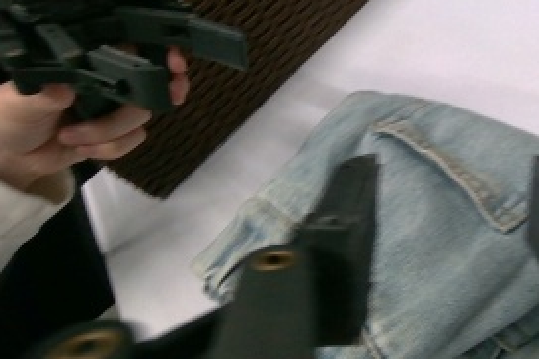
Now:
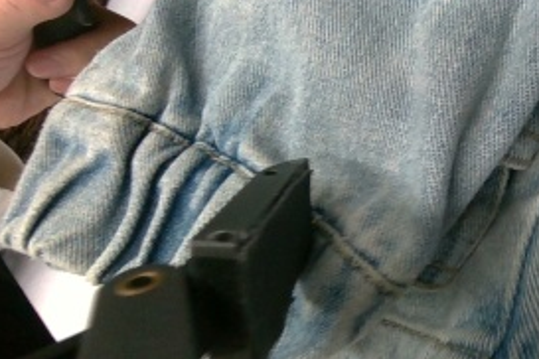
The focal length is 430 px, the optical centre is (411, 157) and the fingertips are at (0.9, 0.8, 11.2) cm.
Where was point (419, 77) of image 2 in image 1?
[463, 268]
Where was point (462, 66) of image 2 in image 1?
[490, 273]
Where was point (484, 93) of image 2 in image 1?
[497, 293]
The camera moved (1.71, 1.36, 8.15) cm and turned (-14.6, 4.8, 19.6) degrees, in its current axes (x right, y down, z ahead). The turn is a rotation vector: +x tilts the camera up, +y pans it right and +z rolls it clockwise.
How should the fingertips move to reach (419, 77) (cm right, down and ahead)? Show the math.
In image 1: (463, 268)
Lens distortion: small
Without the rotation = (463, 268) rotated by (14.6, -4.8, -19.6) degrees = (441, 141)
Parallax in y = 141 - 77 = 64 px
Pixels from centre = 141 - 157 = -16 px
Depth = (focal length · move down - pixels from centre · move ahead) / parallax = (430 · 1.36 - (-16) · 8.15) / 64 = (584.8 - (-130.4)) / 64 = 715.2 / 64 = 11.2 cm
Right of the camera = (x - centre x) · depth / focal length = (419 - 411) · 11.2 / 430 = 0.2 cm
Down from the camera = (y - centre y) · depth / focal length = (77 - 157) · 11.2 / 430 = -2.1 cm
From the fingertips = (right, down, depth) - fingertips = (0.2, -2.1, 11.2) - (0.9, 0.8, 11.2) = (-0.7, -2.9, 0.0) cm
Between the fingers? no
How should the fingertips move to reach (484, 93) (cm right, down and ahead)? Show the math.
In image 1: (497, 293)
Lens distortion: small
Without the rotation = (497, 293) rotated by (14.6, -4.8, -19.6) degrees = (478, 152)
Parallax in y = 152 - 93 = 59 px
Pixels from centre = 152 - 157 = -5 px
Depth = (focal length · move down - pixels from centre · move ahead) / parallax = (430 · 1.36 - (-5) · 8.15) / 59 = (584.8 - (-40.75)) / 59 = 625.55 / 59 = 10.6 cm
Right of the camera = (x - centre x) · depth / focal length = (484 - 411) · 10.6 / 430 = 1.8 cm
Down from the camera = (y - centre y) · depth / focal length = (93 - 157) · 10.6 / 430 = -1.6 cm
From the fingertips = (right, down, depth) - fingertips = (1.8, -1.6, 10.6) - (0.9, 0.8, 11.2) = (0.9, -2.4, -0.6) cm
Between the fingers? no
